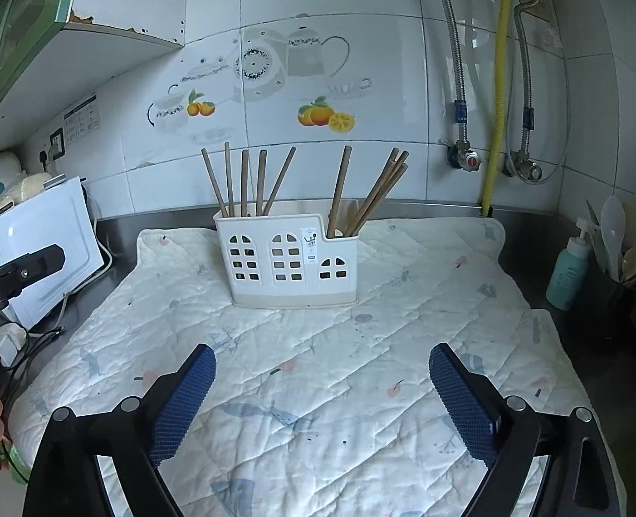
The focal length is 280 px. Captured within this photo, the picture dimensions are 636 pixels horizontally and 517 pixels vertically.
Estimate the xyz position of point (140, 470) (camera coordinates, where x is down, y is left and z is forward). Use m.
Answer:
(0.048, 0.041, 0.040)

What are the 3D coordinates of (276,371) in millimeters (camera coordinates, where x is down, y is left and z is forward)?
(129, 48, 298)

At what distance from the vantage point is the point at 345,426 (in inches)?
9.03

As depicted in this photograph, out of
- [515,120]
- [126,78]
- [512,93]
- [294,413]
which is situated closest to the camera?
[294,413]

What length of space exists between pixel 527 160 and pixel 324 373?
18.96 inches

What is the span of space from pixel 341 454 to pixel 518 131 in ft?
1.86

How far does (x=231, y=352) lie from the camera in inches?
12.90

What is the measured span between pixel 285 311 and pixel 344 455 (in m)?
0.23

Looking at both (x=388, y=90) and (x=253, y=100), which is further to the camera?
(x=253, y=100)

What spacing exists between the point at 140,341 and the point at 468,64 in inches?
28.07

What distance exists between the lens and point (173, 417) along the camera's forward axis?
0.07 m

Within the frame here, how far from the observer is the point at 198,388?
3.60 inches

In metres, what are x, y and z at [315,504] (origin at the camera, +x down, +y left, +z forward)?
(0.196, 0.003, 0.160)

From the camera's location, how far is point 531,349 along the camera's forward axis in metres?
0.27

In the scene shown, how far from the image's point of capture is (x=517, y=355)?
0.27 meters

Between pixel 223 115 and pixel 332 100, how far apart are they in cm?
20.7

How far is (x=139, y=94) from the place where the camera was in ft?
1.46

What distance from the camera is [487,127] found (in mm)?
407

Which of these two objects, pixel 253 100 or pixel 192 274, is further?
pixel 192 274

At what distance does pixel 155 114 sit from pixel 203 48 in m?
0.17

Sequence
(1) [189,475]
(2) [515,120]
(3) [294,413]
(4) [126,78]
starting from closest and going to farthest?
(1) [189,475] < (3) [294,413] < (2) [515,120] < (4) [126,78]

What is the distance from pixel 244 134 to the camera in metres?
0.48

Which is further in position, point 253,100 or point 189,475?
point 253,100
